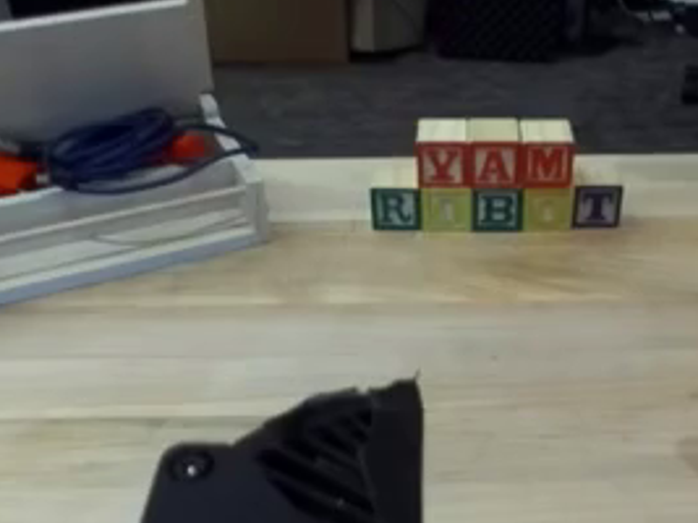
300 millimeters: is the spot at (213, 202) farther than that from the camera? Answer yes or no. Yes
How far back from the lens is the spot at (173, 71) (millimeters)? 612
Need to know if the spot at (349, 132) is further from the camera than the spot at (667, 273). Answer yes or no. Yes
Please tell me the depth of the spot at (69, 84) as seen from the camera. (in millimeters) 592
